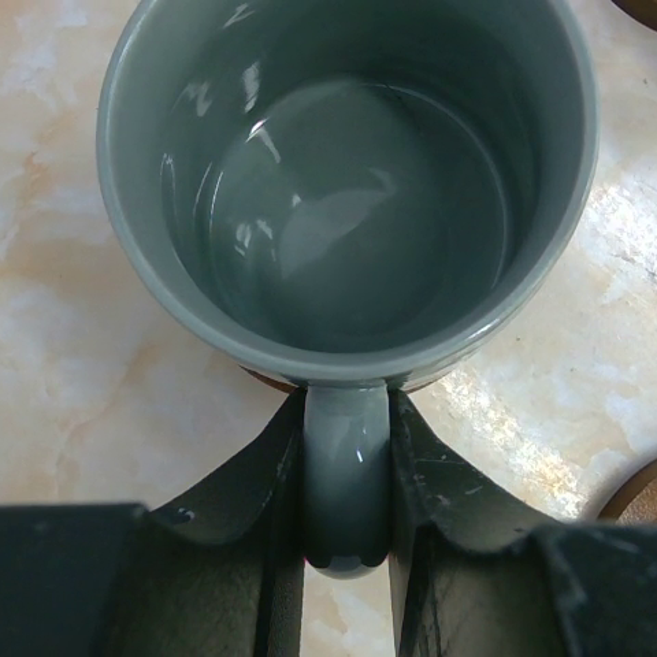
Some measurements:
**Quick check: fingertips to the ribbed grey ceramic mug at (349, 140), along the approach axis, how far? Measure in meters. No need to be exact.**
about 0.05m

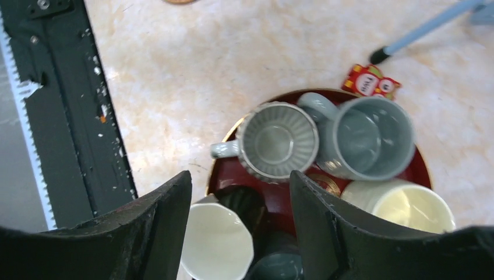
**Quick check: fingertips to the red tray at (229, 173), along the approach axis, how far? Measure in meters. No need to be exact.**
about 0.11m

